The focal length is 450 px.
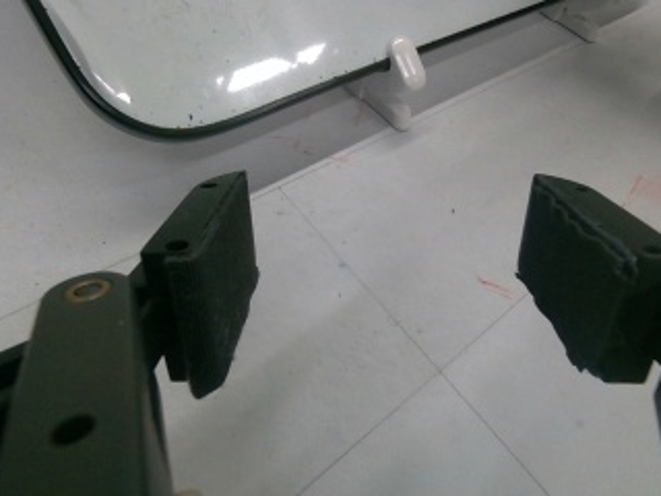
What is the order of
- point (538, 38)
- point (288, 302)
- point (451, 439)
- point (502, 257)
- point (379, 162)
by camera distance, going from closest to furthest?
point (451, 439), point (288, 302), point (502, 257), point (379, 162), point (538, 38)

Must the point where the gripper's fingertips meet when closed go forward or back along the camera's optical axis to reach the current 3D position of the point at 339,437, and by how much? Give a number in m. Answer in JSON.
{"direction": "forward", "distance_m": 0.024}

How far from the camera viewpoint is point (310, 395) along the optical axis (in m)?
0.137

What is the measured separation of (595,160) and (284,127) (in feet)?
0.507

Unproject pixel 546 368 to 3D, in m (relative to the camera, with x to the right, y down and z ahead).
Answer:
(0.075, 0.042, 0.150)

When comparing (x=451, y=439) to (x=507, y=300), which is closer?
(x=451, y=439)

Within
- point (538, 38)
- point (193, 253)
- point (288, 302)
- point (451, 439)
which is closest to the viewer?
point (193, 253)

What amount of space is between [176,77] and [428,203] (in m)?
0.105

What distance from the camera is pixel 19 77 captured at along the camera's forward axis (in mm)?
201

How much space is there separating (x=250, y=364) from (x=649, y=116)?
0.841 feet

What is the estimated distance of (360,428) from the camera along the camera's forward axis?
0.133m

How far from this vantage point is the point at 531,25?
0.282m

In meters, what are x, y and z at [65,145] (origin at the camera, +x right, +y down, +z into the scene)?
(-0.104, -0.040, 0.183)

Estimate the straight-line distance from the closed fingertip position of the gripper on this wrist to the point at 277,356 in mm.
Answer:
60

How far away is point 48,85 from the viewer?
0.658 feet

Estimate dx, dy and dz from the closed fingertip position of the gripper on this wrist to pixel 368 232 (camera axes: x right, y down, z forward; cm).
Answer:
(0.3, -0.1, 6.7)

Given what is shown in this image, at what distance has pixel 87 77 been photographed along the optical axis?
0.448ft

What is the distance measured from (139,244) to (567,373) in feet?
0.510

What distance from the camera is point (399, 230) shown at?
0.177m

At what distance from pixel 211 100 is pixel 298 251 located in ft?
0.195

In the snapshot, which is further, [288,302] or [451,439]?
[288,302]

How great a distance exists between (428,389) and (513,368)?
0.105ft

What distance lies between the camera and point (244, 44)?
15.8cm

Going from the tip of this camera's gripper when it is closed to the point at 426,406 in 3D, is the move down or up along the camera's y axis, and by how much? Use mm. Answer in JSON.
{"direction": "down", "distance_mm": 54}

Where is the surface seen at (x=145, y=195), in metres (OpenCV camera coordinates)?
(-0.069, -0.020, 0.173)

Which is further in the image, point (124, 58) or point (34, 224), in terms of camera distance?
point (34, 224)

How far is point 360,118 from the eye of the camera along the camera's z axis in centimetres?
21.2
